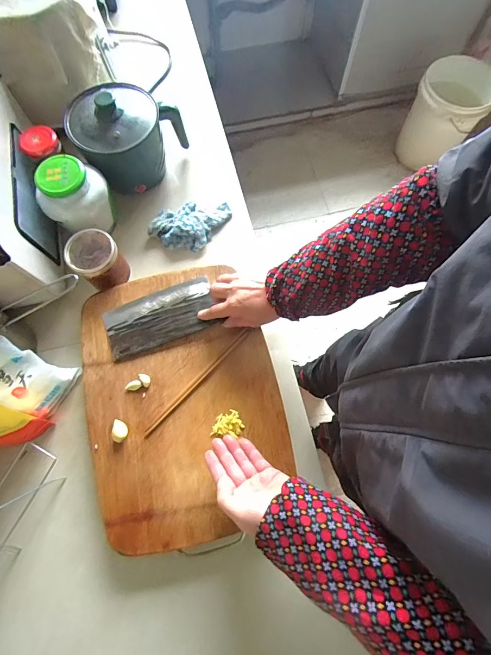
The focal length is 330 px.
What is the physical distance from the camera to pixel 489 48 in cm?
196.7

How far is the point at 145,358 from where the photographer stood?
556 mm

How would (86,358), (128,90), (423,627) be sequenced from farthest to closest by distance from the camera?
(128,90) → (86,358) → (423,627)

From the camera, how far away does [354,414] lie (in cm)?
37.8

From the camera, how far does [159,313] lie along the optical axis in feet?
1.88

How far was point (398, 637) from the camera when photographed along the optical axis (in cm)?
27.6

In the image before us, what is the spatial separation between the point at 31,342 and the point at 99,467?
268 mm

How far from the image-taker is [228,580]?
0.57 meters

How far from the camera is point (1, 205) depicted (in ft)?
1.78

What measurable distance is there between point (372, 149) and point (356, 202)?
1.370 feet

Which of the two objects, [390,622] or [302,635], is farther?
[302,635]

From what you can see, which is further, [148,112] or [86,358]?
[148,112]

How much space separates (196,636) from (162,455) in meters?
0.28

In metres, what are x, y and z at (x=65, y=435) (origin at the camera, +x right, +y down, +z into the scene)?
(-0.312, 0.188, 0.572)

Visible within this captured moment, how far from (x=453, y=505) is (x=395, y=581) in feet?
0.44

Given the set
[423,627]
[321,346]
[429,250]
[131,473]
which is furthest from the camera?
[321,346]

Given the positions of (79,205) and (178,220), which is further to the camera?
(178,220)

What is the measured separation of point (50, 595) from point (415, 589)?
0.51 meters

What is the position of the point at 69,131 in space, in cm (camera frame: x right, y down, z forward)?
(-31.8, -35.3, 59.4)

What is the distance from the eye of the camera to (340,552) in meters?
0.32

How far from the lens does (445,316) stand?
9.41 inches

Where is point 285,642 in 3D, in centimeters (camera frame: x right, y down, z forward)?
(6.4, 50.7, 53.0)

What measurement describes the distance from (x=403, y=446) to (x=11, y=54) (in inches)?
33.50
